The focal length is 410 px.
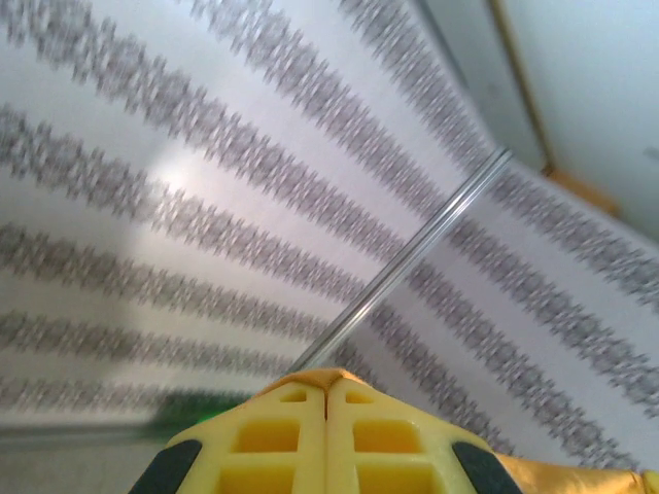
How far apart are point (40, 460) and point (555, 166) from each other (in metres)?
4.203

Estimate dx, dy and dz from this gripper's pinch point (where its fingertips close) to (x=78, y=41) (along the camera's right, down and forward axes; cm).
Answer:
(-25.1, -24.8, 31.6)

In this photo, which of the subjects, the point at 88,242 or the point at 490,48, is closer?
the point at 88,242

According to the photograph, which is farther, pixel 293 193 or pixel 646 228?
pixel 646 228

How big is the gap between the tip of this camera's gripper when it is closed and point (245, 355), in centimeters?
85.6

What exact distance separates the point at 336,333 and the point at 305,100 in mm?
596

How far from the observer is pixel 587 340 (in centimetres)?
70.7

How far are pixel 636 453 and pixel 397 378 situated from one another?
42.2 centimetres

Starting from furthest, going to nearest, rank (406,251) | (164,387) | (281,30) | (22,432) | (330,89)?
(406,251), (164,387), (22,432), (330,89), (281,30)

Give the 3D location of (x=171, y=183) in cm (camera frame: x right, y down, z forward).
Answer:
(-21.0, -9.3, 56.2)

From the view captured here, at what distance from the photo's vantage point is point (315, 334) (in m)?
1.004

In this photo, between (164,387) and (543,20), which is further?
(543,20)

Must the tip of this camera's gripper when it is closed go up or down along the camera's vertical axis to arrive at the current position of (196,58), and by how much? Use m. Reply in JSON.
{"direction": "up", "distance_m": 0.263}

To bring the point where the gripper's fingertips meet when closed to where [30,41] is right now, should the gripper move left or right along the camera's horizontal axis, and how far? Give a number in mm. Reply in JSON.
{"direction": "left", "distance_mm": 286}

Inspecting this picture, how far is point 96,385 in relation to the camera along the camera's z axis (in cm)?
72.6

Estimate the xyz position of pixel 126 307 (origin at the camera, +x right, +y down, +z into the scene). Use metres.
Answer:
(-0.319, 0.092, 0.655)

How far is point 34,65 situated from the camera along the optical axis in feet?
1.324

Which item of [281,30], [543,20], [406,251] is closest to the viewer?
[281,30]

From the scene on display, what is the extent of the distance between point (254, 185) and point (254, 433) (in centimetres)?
58.8

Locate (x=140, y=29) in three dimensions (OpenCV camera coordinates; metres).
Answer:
(-0.196, -0.238, 0.432)

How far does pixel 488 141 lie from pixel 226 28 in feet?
2.020

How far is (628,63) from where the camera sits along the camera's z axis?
6.816ft

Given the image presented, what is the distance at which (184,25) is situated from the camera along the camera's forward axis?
0.451 metres

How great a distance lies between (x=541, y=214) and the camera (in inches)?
31.97

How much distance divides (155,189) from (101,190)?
0.068 meters

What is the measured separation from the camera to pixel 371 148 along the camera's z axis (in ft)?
2.349

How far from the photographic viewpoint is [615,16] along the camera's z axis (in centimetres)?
190.0
